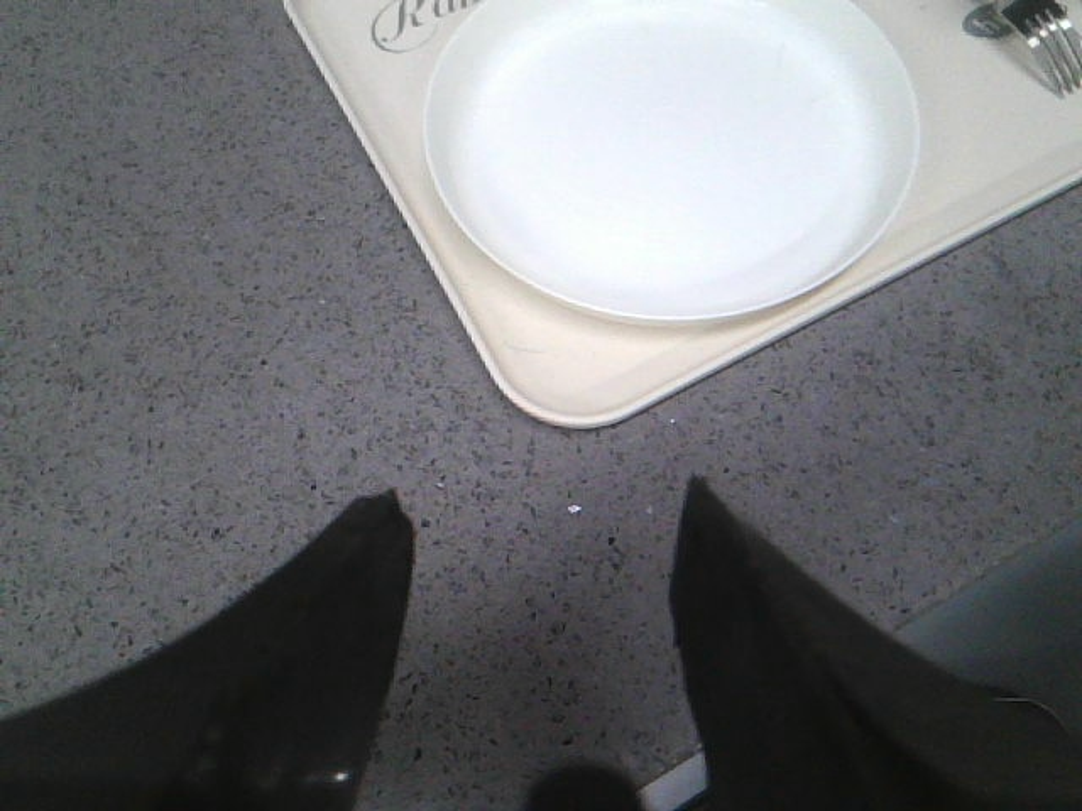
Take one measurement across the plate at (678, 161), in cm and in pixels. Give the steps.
Actual size ≈ 17.9 cm
Edges: (428, 161), (915, 161)
Apparent size = 915 - 428 = 487 px
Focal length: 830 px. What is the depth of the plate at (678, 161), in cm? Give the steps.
Depth = focal length × actual size / apparent size = 830 × 17.9 / 487 = 30.5 cm
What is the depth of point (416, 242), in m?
0.32
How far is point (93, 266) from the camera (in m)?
0.32
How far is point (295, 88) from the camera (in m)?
0.36
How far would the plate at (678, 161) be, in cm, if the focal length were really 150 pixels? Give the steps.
Depth = focal length × actual size / apparent size = 150 × 17.9 / 487 = 5.5 cm
